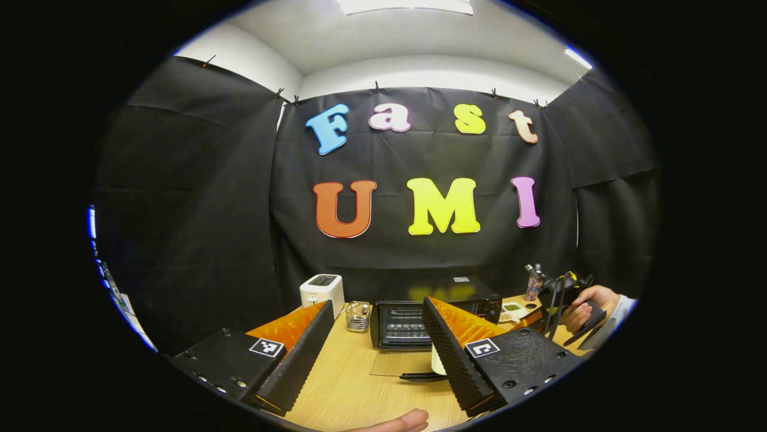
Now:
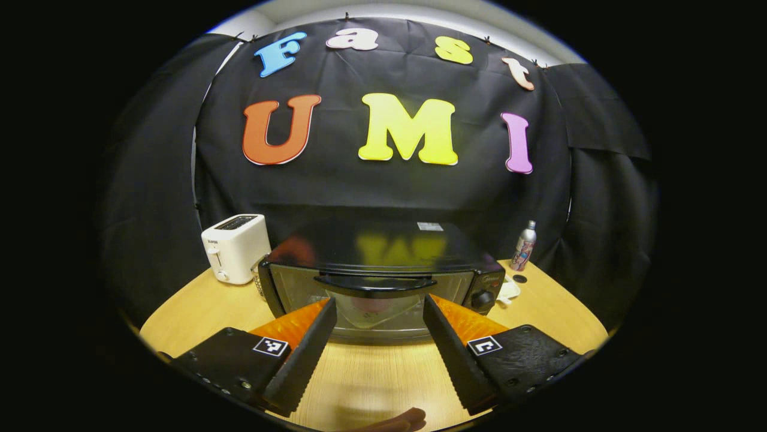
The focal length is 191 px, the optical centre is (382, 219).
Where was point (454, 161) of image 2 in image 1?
[477, 228]
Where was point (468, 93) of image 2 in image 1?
[484, 165]
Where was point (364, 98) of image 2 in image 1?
[408, 184]
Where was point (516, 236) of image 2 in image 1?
[527, 276]
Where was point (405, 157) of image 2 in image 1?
[442, 231]
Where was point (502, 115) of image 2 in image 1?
[512, 180]
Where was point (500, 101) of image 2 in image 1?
[510, 165]
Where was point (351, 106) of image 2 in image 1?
[399, 191]
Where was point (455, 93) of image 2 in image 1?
[475, 167]
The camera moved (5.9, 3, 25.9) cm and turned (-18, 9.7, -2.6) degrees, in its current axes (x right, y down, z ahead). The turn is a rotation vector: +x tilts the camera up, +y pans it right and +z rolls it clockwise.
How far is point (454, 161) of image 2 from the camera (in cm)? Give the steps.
Match in image 1: (477, 228)
Lens distortion: too large to triangulate
Depth by eye ≈ 62.9 cm
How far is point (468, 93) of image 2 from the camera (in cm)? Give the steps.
Match in image 1: (484, 165)
Lens distortion: too large to triangulate
Depth by eye ≈ 55.0 cm
